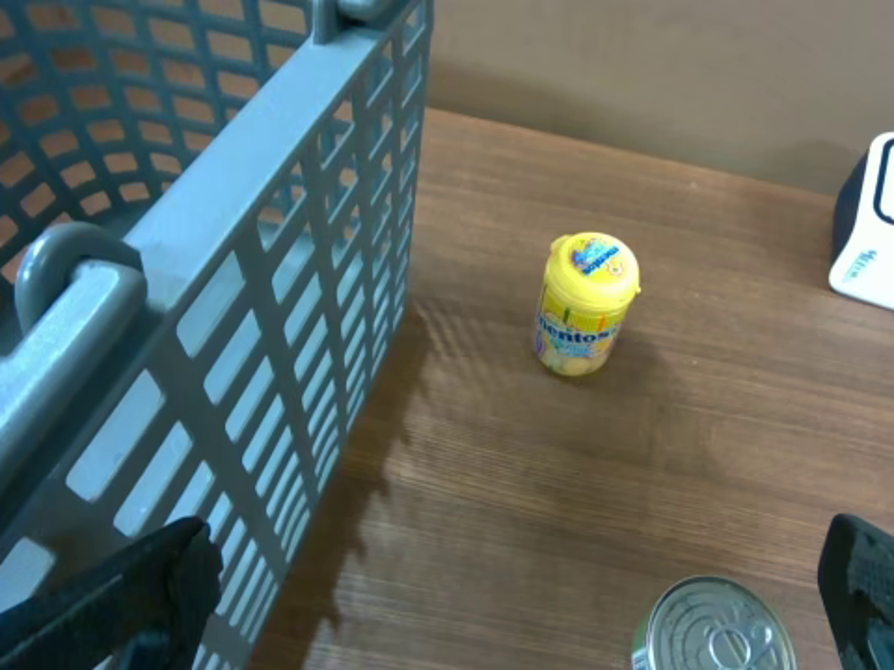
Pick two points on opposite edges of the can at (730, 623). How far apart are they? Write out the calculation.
True size ~ 7.1 cm
Opposite edges: (643, 623), (781, 623)
Size in the image = 781 - 643 = 138 px
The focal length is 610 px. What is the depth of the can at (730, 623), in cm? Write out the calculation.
Depth = focal length * true size / size in the image = 610 * 7.1 / 138 = 31.4 cm
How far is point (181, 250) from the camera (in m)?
0.101
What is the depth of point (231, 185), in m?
0.112
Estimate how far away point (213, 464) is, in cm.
16.5
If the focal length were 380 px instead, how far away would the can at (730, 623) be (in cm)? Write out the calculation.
Depth = focal length * true size / size in the image = 380 * 7.1 / 138 = 19.6 cm
